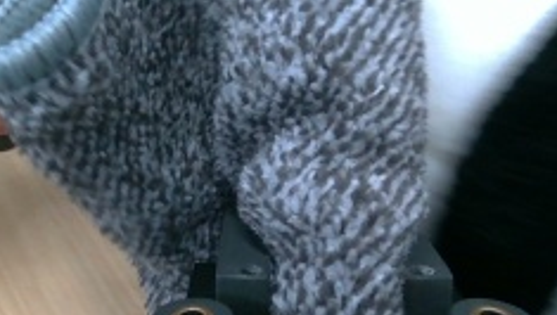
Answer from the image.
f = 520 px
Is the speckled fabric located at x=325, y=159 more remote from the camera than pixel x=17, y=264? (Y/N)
N

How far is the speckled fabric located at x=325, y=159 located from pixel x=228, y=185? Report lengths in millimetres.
It's about 26 mm.

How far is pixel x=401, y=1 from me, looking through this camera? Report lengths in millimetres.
Around 78 mm.

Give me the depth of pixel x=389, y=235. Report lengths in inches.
That's 2.9 in.

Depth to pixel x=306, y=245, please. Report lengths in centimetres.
About 7.4 cm from the camera.

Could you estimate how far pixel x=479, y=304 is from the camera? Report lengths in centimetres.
Roughly 7.5 cm.

